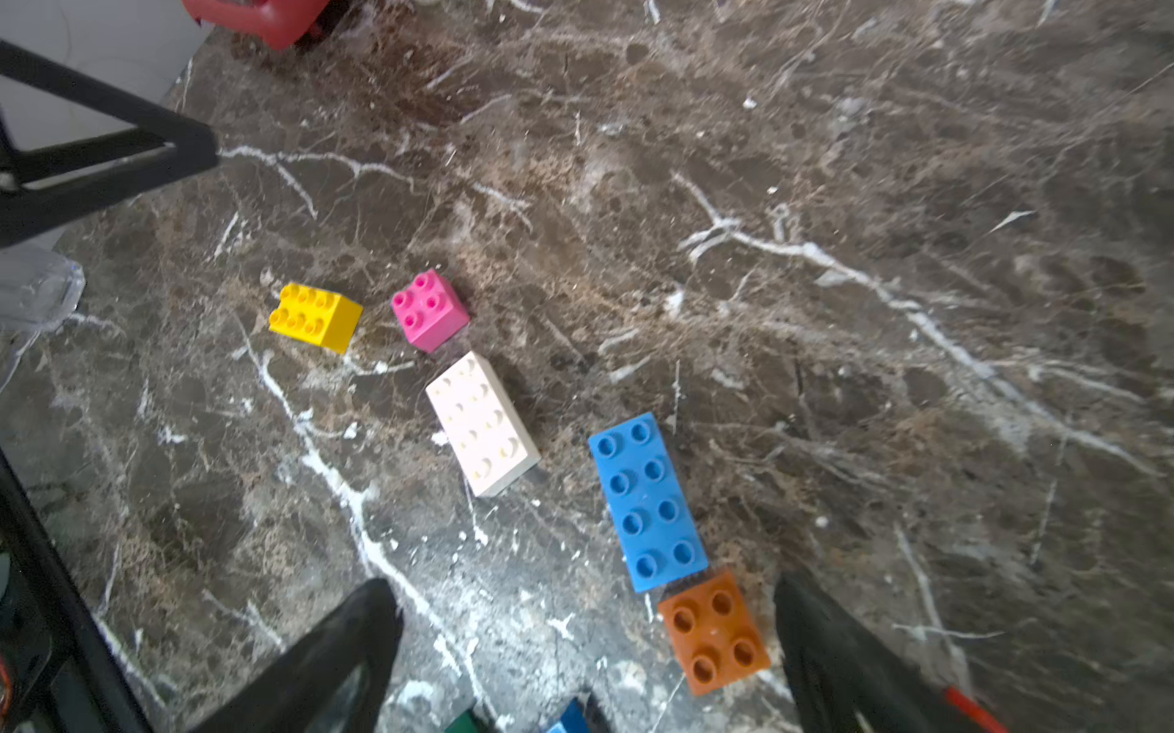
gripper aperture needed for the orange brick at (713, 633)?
0.033 metres.
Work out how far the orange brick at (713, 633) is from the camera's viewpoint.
0.157 metres.
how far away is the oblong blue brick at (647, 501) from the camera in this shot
0.177 metres.
